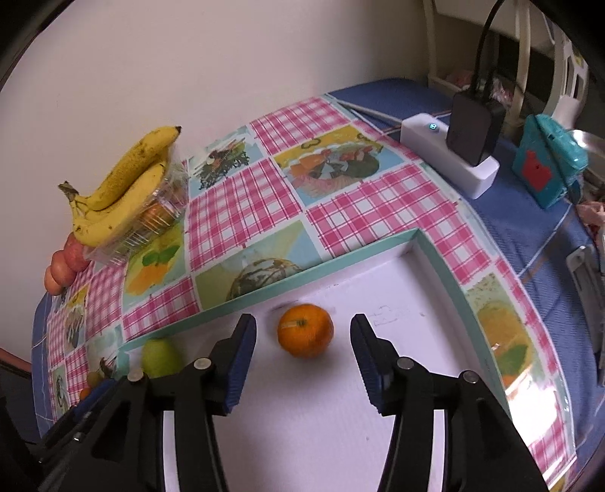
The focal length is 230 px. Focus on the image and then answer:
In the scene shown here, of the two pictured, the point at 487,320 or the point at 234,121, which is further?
the point at 234,121

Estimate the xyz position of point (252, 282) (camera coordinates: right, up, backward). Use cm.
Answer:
(-4.1, -1.9, -18.9)

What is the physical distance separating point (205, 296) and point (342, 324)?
4.74 inches

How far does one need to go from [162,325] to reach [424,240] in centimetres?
24.2

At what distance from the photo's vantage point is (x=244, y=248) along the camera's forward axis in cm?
20.5

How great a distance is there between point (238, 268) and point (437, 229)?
0.174m

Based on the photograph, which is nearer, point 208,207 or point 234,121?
point 208,207

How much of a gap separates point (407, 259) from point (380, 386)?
122mm

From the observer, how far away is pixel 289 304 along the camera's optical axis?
0.573ft

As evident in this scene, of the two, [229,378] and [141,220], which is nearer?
[229,378]

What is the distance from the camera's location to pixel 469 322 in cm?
11.4

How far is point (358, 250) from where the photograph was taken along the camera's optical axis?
0.149m

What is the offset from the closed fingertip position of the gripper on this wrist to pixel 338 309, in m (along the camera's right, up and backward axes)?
(0.026, 0.000, -0.035)

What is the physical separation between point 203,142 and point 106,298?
0.292 metres

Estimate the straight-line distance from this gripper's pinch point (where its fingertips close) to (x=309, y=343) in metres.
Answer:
0.015

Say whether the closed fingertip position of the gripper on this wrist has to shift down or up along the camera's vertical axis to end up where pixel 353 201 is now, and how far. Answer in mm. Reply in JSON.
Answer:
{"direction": "up", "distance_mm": 88}

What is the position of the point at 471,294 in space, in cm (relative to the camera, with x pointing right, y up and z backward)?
(13.1, -2.6, -14.2)

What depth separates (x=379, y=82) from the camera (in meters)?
0.324

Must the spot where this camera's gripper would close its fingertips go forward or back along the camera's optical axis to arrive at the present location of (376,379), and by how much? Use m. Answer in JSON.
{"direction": "back", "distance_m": 0.061}

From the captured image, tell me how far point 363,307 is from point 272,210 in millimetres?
122

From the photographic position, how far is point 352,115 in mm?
277

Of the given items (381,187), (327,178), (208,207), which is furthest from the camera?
(208,207)

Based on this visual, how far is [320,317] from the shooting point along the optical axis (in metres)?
0.140

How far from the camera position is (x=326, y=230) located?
0.192 metres

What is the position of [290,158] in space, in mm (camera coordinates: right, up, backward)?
(-12, 121, -259)

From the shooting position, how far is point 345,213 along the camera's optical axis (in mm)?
193

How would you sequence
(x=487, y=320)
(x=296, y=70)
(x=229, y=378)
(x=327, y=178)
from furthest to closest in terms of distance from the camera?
(x=296, y=70) → (x=327, y=178) → (x=487, y=320) → (x=229, y=378)
